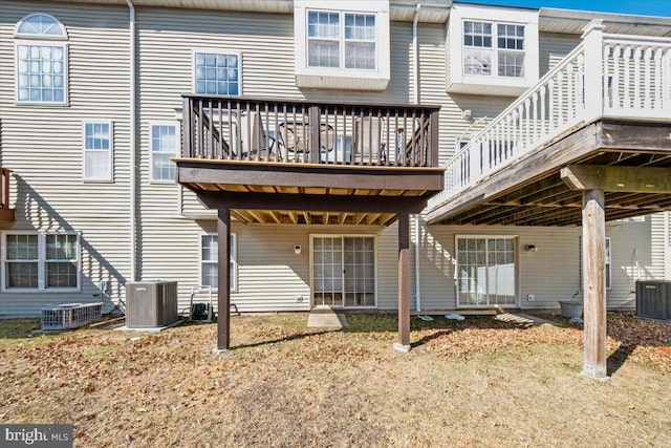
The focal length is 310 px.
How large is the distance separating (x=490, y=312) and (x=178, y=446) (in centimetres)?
783

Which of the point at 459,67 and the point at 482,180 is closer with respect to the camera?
the point at 482,180

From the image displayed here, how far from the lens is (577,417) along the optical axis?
3223 millimetres

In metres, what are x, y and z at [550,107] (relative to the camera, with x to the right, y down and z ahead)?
(2.75, -1.49, 4.01)

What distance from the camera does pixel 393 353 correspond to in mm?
5035

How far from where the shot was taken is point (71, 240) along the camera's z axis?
780 cm

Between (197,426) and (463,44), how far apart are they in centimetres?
954

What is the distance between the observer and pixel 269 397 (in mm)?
3609

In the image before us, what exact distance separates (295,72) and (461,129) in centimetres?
467

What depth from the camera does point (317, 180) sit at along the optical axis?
4613 mm

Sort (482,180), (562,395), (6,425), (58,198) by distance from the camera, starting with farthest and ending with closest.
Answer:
(58,198), (482,180), (562,395), (6,425)

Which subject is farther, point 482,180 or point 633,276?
point 633,276

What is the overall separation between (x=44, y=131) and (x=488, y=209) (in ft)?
35.1

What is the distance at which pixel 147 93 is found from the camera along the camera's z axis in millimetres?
7992

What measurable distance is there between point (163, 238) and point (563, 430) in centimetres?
835

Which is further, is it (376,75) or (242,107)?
(376,75)

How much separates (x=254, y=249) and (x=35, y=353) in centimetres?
433

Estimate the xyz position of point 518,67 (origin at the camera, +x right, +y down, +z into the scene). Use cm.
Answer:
(484, -413, 831)

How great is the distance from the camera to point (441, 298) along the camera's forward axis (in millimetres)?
8383

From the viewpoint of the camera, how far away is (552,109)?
4062 mm

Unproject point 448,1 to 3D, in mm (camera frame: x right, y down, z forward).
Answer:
(2873, -5666, 8008)

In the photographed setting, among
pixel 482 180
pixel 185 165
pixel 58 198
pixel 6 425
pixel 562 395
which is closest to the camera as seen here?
pixel 6 425

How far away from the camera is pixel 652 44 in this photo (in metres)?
3.70
